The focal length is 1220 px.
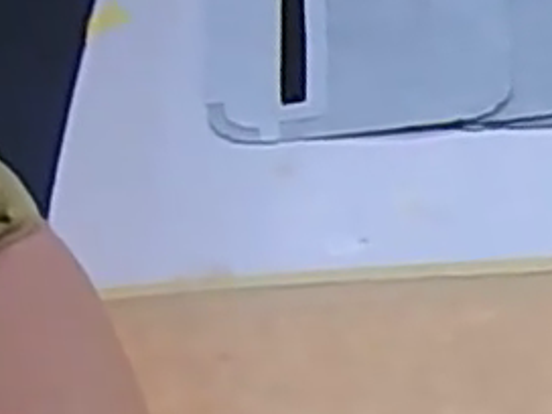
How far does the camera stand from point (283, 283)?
1.520 ft

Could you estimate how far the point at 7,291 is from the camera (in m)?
0.402

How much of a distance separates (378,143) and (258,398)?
123mm

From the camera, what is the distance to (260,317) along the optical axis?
0.453 m

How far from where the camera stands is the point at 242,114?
20.24 inches

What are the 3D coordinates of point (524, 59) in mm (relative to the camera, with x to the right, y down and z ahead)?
(106, -63, 511)

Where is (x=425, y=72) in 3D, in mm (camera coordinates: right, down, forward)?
(63, -57, 511)

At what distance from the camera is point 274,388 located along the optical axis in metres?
0.437

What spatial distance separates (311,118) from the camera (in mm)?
508

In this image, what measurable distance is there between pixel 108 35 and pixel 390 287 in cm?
19.6

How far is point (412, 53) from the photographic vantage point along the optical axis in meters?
0.520

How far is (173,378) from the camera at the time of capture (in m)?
0.447

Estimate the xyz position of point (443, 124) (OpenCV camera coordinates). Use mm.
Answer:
(69, -34, 498)

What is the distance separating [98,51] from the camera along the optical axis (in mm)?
564
